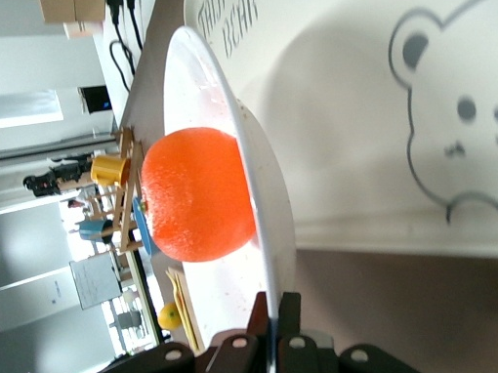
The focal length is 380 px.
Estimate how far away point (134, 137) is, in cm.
97.0
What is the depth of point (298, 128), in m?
0.28
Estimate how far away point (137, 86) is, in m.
0.78
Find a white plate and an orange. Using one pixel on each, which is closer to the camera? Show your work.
White plate: pixel (223, 284), depth ≈ 26.8 cm
Orange: pixel (195, 190), depth ≈ 17.5 cm
Depths: 17.5 < 26.8
Closer to the camera: orange
